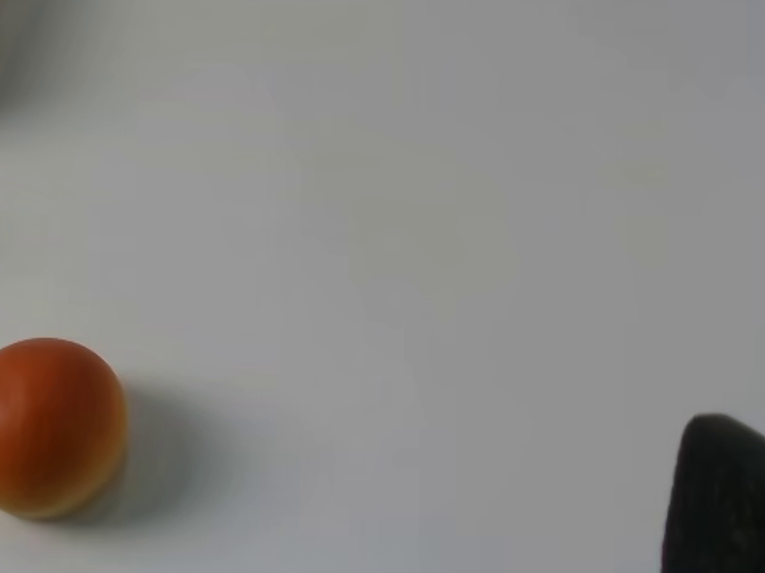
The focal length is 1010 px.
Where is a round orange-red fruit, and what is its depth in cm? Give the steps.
Pixel: (40, 426)
Edges: (39, 338), (39, 519)
Size in the image = 519 − 338 = 181 px
Actual size ≈ 6.4 cm
Distance = focal length × actual size / size in the image = 1010 × 6.4 / 181 = 35.7 cm
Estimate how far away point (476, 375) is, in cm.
42.3
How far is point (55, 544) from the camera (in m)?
0.378
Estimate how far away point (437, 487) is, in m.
0.392
